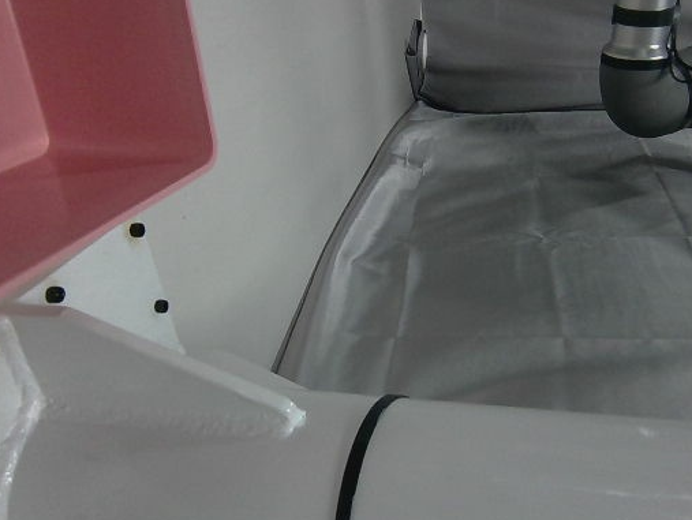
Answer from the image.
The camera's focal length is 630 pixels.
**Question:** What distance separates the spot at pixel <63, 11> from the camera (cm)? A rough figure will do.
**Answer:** 33

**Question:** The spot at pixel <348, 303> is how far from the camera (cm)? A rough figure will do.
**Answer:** 76

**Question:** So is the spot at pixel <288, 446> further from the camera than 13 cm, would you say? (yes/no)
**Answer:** yes

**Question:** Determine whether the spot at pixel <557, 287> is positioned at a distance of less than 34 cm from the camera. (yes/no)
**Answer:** no

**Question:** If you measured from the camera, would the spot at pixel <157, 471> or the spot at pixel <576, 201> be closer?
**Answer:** spot at pixel <157, 471>

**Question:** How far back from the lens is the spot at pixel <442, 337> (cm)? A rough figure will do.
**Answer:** 70

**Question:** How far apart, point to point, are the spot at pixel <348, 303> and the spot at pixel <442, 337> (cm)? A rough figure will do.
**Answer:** 12

